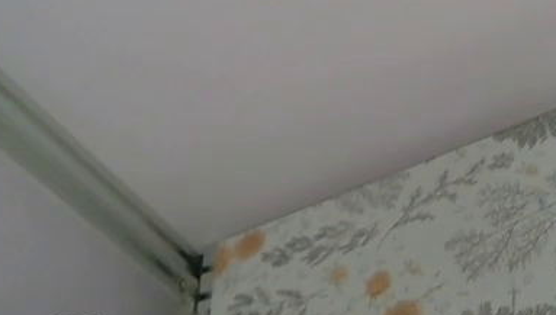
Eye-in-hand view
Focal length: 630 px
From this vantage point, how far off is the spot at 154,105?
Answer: Approximately 0.503 meters
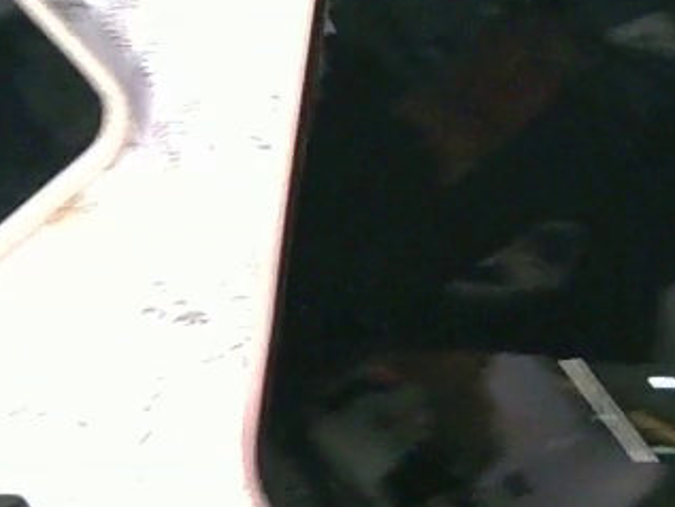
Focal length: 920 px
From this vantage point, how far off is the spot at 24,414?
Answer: Approximately 0.232 meters
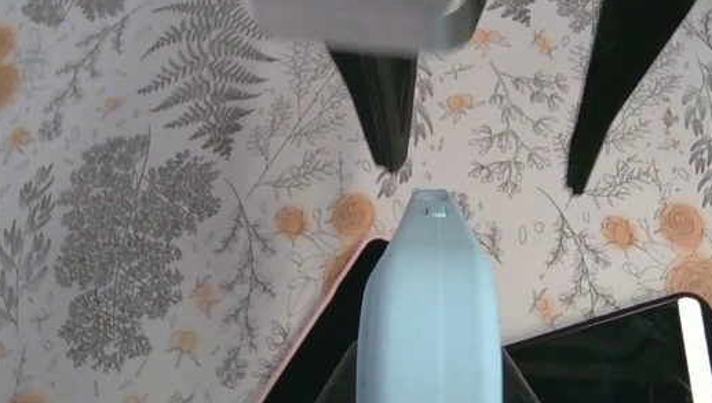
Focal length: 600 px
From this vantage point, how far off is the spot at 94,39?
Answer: Approximately 0.457 meters
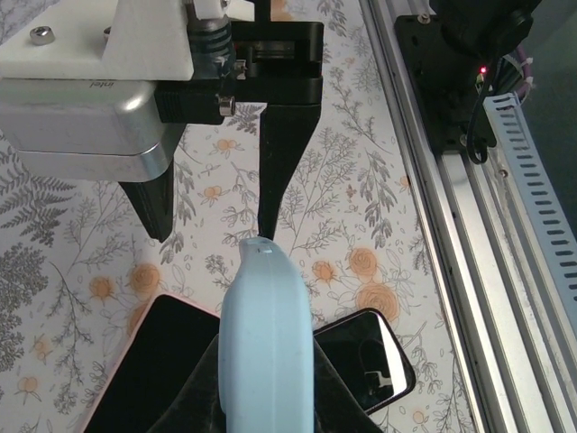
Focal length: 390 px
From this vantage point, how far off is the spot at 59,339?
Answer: Approximately 0.316 meters
